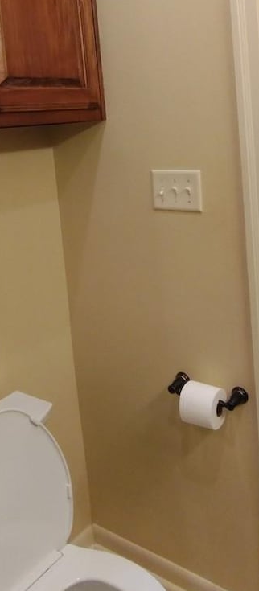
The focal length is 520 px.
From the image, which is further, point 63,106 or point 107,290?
point 107,290

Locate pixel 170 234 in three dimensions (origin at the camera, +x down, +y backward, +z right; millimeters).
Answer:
(-181, -1499, 117)

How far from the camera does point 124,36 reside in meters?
1.38

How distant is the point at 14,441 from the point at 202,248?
697 millimetres

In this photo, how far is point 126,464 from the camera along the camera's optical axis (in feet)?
6.26

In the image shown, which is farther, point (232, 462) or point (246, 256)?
point (232, 462)

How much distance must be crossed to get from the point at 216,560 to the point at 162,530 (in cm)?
20

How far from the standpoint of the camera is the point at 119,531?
2.04 metres

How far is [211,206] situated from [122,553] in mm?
1299

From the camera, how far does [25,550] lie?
1.47 meters

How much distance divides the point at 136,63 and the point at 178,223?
0.47 meters

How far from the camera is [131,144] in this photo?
58.6 inches

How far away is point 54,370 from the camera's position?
186cm

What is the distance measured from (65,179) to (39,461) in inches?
32.7

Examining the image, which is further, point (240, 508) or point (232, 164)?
point (240, 508)

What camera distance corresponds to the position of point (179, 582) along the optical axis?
190 cm

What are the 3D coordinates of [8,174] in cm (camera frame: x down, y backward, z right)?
(-37, -157, -37)

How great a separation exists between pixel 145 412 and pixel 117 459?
0.84 feet

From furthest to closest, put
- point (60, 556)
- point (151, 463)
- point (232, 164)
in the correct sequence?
point (151, 463) → point (60, 556) → point (232, 164)

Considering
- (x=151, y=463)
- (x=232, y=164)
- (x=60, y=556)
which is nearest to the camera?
(x=232, y=164)

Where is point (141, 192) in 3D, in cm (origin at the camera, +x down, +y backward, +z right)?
(-31, -153, 3)

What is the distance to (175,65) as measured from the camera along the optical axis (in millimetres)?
1310

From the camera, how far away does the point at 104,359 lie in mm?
1825
